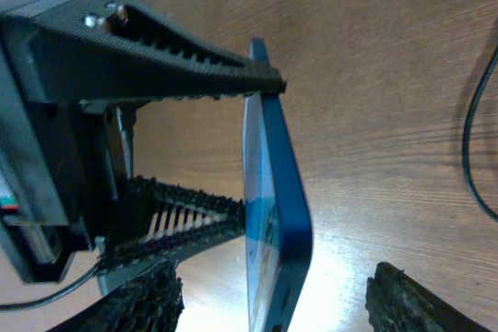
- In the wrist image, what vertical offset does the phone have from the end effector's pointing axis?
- 31 mm up in the wrist view.
